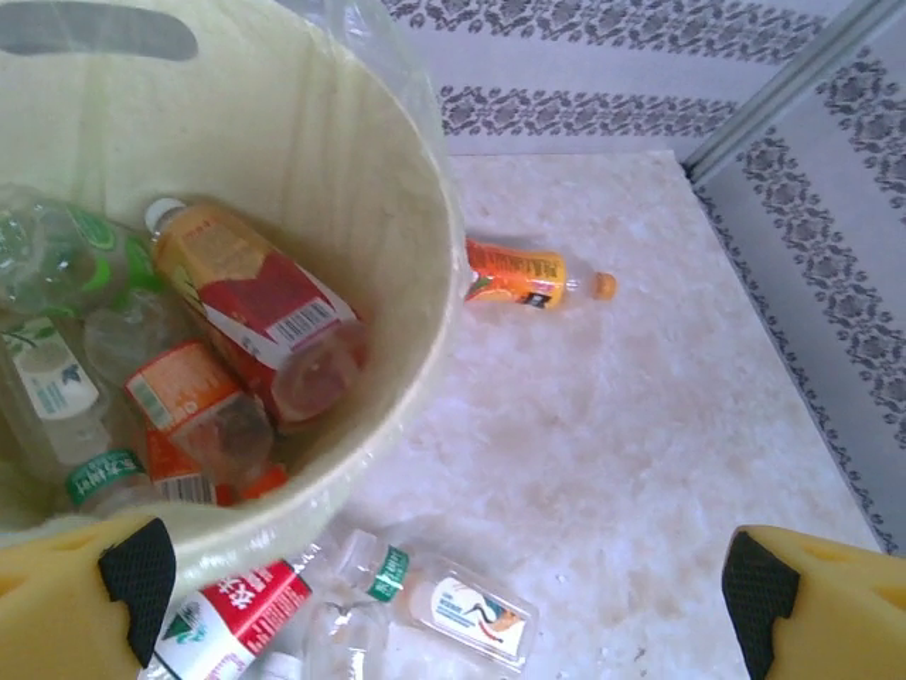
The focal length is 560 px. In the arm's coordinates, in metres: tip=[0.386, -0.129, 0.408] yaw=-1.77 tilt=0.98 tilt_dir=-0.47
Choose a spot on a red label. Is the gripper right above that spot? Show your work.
Red label: at (256, 602)
Where the gripper would land: (261, 606)
Gap right in the image ≈ -0.003 m
Gap up in the image ≈ 0.003 m
Image right, in the arm's axes = (cos(yaw), sin(yaw)) = (cos(-1.77), sin(-1.77)) = (-0.198, -0.980)
Image up, in the arm's axes = (-sin(yaw), cos(yaw)) = (0.980, -0.198)
Move = gap right × image right + gap up × image up = -0.003 × (-0.198, -0.980) + 0.003 × (0.980, -0.198) = (0.004, 0.002) m
Target = tip + move = (0.386, -0.129) + (0.004, 0.002) = (0.390, -0.127) m
Distance to move = √(0.004² + 0.002²) = 0.004 m
Lined up (within 0.02 m)? 0.004 < 0.02, so yes
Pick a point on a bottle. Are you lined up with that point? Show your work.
Bottle: at (285, 332)
Where the gripper would land: (261, 606)
Gap right in the image ≈ -0.020 m, after correcting for the viewing angle (in raw pixels, the point is right of the landing spot)
Gap up in the image ≈ 0.128 m
Image right, in the arm's axes = (cos(yaw), sin(yaw)) = (cos(-1.77), sin(-1.77)) = (-0.198, -0.980)
Image up, in the arm's axes = (-sin(yaw), cos(yaw)) = (0.980, -0.198)
Move = gap right × image right + gap up × image up = -0.020 × (-0.198, -0.980) + 0.128 × (0.980, -0.198) = (0.129, -0.006) m
Target = tip + move = (0.386, -0.129) + (0.129, -0.006) = (0.515, -0.135) m
Distance to move = √(0.129² + (-0.006)²) = 0.129 m
Lined up (within 0.02 m)? 0.129 ≥ 0.02, so no
